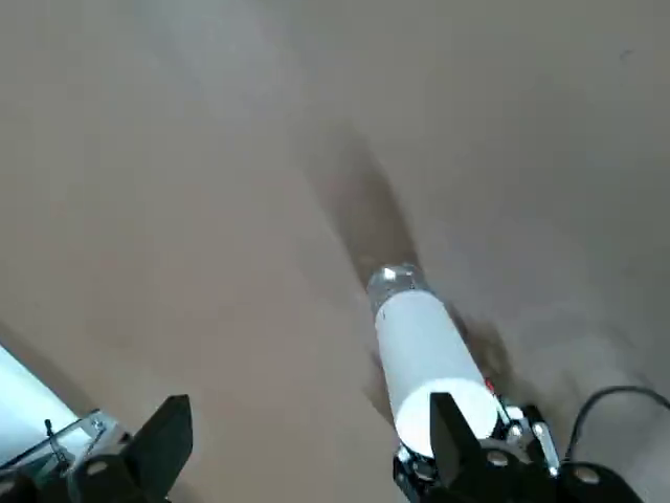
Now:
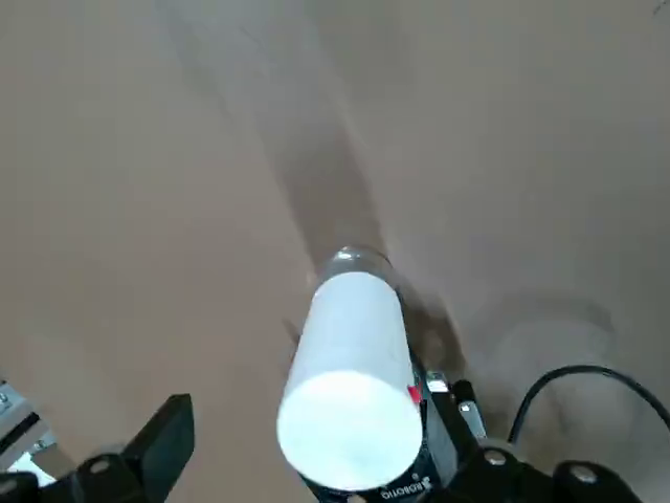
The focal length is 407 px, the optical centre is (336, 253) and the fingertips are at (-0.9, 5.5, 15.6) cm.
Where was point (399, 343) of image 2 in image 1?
[465, 353]
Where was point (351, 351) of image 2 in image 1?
[438, 362]
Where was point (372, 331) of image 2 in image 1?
[445, 343]
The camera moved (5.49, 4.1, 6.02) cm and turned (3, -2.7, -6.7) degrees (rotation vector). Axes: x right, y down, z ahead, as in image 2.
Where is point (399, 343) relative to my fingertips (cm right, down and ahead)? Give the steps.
In image 1: (465, 353)
Lens distortion: small
Corrected for the turn = (465, 353) rotated by (-3, 2.7, 6.7) degrees = (474, 394)
Shift in x = 474 - 399 = 75 px
Pixels from centre = 474 - 336 = 138 px
Depth = (focal length · move right - pixels from centre · move ahead) / shift = (407 · 5.49 - 138 · 6.02) / 75 = (2234.43 - 830.76) / 75 = 1403.67 / 75 = 18.7 cm
Right of the camera = (x - centre x) · depth / focal length = (399 - 336) · 18.7 / 407 = 2.9 cm
Down from the camera = (y - centre y) · depth / focal length = (343 - 253) · 18.7 / 407 = 4.1 cm
From the fingertips = (right, down, depth) - fingertips = (2.9, 4.1, 18.7) - (-0.9, 5.5, 15.6) = (3.8, -1.4, 3.1) cm
Between the fingers? no
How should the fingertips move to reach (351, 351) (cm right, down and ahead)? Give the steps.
In image 1: (438, 362)
Lens distortion: small
Corrected for the turn = (438, 362) rotated by (-3, 2.7, 6.7) degrees = (445, 399)
Shift in x = 445 - 351 = 94 px
Pixels from centre = 445 - 336 = 109 px
Depth = (focal length · move right - pixels from centre · move ahead) / shift = (407 · 5.49 - 109 · 6.02) / 94 = (2234.43 - 656.18) / 94 = 1578.25 / 94 = 16.8 cm
Right of the camera = (x - centre x) · depth / focal length = (351 - 336) · 16.8 / 407 = 0.6 cm
Down from the camera = (y - centre y) · depth / focal length = (351 - 253) · 16.8 / 407 = 4.0 cm
From the fingertips = (right, down, depth) - fingertips = (0.6, 4.0, 16.8) - (-0.9, 5.5, 15.6) = (1.5, -1.5, 1.2) cm
Between the fingers? maybe
